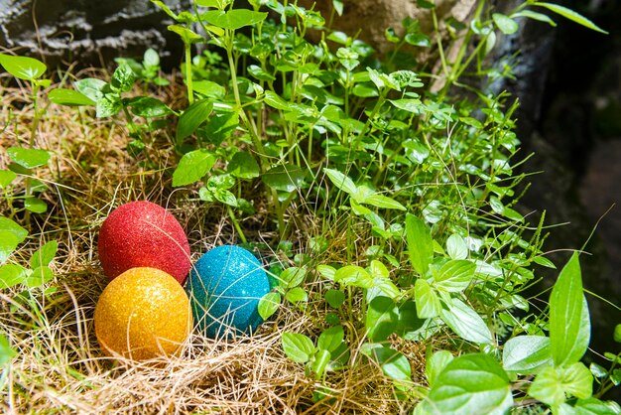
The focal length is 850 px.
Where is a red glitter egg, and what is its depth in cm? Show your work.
Location: (143, 241)
Endpoints: (99, 232), (188, 250)
Size in the image = sqrt((188 - 99)**2 + (250 - 232)**2) = 91 px
Actual size ~ 4.8 cm
Depth = focal length * actual size / size in the image = 850 * 4.8 / 91 = 44.8 cm
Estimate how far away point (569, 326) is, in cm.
38.1
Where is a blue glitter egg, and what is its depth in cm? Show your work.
Location: (227, 291)
Endpoints: (220, 337), (232, 245)
Size in the image = sqrt((232 - 220)**2 + (337 - 245)**2) = 93 px
Actual size ~ 4.9 cm
Depth = focal length * actual size / size in the image = 850 * 4.9 / 93 = 44.8 cm
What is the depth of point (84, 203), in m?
0.505
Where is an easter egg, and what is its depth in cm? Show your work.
Location: (143, 315)
Endpoints: (95, 332), (188, 299)
Size in the image = sqrt((188 - 95)**2 + (332 - 299)**2) = 99 px
Actual size ~ 4.9 cm
Depth = focal length * actual size / size in the image = 850 * 4.9 / 99 = 42.1 cm
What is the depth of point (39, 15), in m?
0.569
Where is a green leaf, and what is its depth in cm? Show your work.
Location: (568, 316)
Endpoints: (566, 363), (573, 253)
Size in the image = sqrt((573 - 566)**2 + (363 - 253)**2) = 110 px
Actual size ~ 4.9 cm
Depth = focal length * actual size / size in the image = 850 * 4.9 / 110 = 37.9 cm
